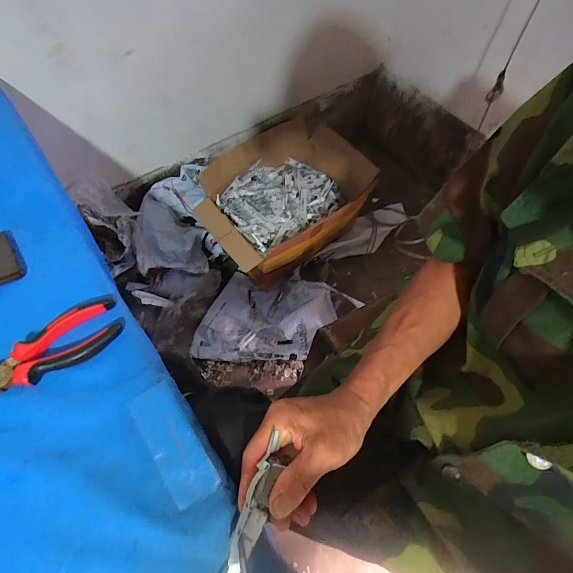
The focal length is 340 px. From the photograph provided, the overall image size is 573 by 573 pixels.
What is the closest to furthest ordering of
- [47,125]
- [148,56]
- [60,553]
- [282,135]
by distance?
[60,553] < [47,125] < [148,56] < [282,135]

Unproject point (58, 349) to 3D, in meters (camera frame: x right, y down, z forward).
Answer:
(-0.232, 0.064, 0.338)

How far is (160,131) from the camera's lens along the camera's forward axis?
43.66 inches

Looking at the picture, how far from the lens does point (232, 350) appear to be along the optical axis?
3.229ft

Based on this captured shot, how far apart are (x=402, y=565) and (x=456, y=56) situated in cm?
116.4

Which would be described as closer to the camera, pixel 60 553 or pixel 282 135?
pixel 60 553

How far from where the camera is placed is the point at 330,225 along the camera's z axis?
3.209ft

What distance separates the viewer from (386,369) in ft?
1.101

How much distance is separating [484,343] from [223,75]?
2.650ft

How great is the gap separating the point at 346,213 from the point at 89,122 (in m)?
0.825

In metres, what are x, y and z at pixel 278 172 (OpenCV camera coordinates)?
(-0.027, -0.369, 1.099)

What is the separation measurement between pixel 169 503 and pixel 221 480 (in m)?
0.048

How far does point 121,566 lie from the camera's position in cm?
27.2

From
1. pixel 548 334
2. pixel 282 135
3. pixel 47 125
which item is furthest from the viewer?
pixel 282 135

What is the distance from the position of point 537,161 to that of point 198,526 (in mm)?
405

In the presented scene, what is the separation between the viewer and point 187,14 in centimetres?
54.9

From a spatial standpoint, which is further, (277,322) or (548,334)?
(277,322)

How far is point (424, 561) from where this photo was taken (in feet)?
1.068

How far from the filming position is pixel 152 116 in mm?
1022

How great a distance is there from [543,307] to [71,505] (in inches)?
16.17

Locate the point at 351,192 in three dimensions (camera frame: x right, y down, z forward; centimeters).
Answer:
(22.4, -32.2, 116.2)

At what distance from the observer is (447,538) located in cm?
31.5
